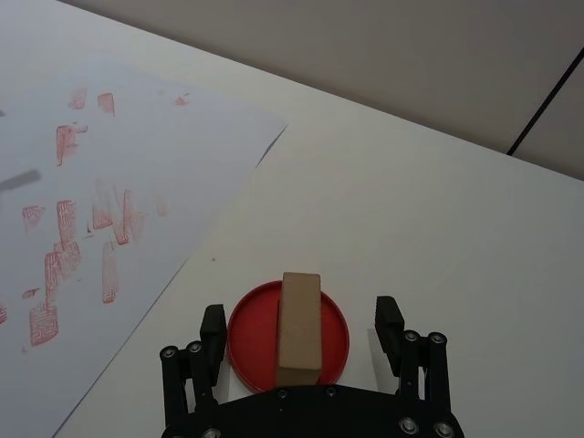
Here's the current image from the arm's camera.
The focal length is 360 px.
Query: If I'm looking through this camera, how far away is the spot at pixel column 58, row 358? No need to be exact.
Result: 18 cm
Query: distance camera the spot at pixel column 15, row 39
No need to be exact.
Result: 33 cm
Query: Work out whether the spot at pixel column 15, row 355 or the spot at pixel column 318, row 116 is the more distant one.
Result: the spot at pixel column 318, row 116
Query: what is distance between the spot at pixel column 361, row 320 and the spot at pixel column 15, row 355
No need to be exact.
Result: 19 cm
